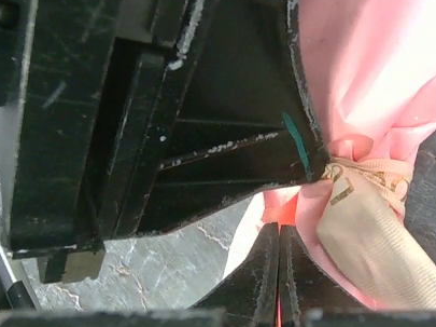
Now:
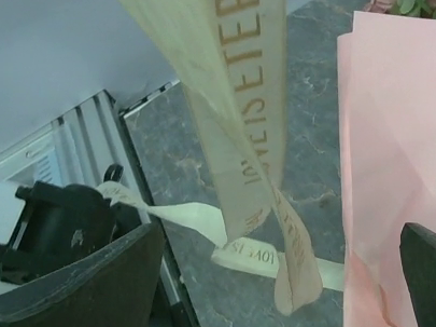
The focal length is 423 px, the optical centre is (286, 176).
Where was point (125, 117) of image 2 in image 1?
out of view
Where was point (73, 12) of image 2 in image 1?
out of view
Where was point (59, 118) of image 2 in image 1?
out of view
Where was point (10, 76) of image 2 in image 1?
out of view
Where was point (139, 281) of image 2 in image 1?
on the gripper
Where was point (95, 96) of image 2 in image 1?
out of view
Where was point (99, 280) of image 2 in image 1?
on the gripper
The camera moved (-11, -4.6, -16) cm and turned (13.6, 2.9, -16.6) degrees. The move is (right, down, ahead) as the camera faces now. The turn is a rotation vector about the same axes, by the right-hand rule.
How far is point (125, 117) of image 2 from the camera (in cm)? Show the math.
Match in image 1: out of view, so can't triangulate
Depth ≈ 57.3 cm
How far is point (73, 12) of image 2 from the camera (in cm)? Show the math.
Match in image 1: out of view, so can't triangulate
Depth ≈ 52.5 cm
